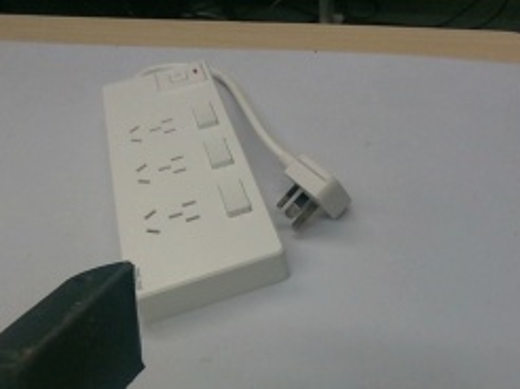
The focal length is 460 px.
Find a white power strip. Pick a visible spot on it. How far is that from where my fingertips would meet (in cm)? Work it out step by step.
Where the fingertips would meet: pixel (331, 288), depth ≈ 11.2 cm
White power strip: pixel (201, 242), depth ≈ 25.1 cm
Forward = object depth - fingertip depth = 25.1 - 11.2 = 13.9 cm
Right of the fingertips ≈ -5.9 cm
Down from the fingertips ≈ -1.5 cm
Straight-line distance = sqrt(forward^2 + right^2 + down^2) = sqrt(13.9^2 + (-5.9)^2 + (-1.5)^2) = 15.2 cm
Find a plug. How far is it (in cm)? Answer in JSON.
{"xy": [316, 193], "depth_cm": 25.9}
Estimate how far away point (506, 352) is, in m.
0.223
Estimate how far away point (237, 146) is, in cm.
29.9
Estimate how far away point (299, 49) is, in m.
0.455
